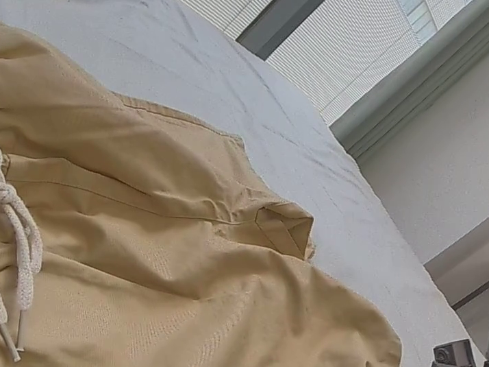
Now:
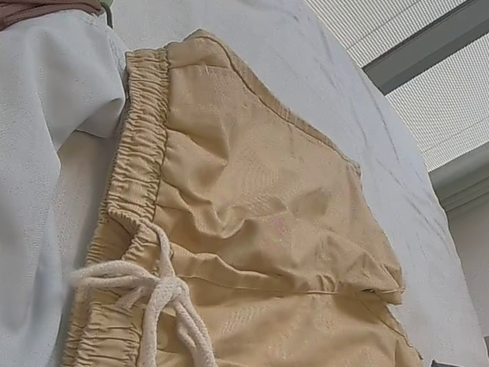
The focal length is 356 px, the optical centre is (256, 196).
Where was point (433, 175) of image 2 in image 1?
[335, 127]
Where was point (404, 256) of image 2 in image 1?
[311, 210]
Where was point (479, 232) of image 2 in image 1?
[393, 167]
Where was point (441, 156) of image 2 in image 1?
[339, 107]
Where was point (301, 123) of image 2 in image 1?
[156, 109]
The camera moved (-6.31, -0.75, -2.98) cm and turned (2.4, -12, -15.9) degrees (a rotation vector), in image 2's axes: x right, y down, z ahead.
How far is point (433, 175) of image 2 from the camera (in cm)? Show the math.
In image 1: (335, 127)
Lens distortion: too large to triangulate
Estimated depth ≈ 185.4 cm
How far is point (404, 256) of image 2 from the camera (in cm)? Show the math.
In image 1: (311, 210)
Lens distortion: too large to triangulate
Estimated depth ≈ 61.8 cm
